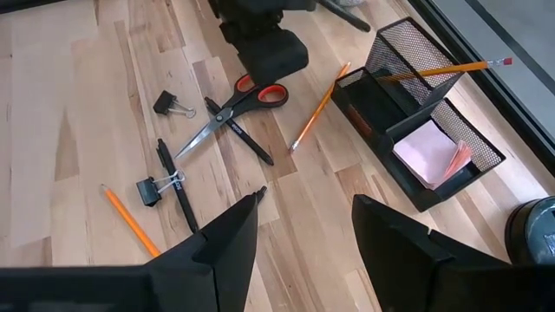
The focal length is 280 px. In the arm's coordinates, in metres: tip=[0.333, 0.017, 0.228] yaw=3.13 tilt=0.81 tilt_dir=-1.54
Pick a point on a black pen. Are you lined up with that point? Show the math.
Black pen: pixel (238, 130)
Where the gripper would land, going straight down: (299, 263)
Error right in the picture ≈ -0.080 m
Error up in the picture ≈ 0.168 m
Picture right, in the arm's axes = (cos(yaw), sin(yaw)) = (cos(3.13), sin(3.13)) = (-1.000, 0.012)
Picture up, in the arm's axes = (-sin(yaw), cos(yaw)) = (-0.012, -1.000)
Move = error right × picture right + error up × picture up = -0.080 × (-1.000, 0.012) + 0.168 × (-0.012, -1.000) = (0.078, -0.169) m
Goal = tip + move = (0.333, 0.017) + (0.078, -0.169) = (0.411, -0.152) m
Length of the move = √(0.078² + (-0.169)²) = 0.186 m
Lined up (within 0.02 m)? 0.186 ≥ 0.02, so no
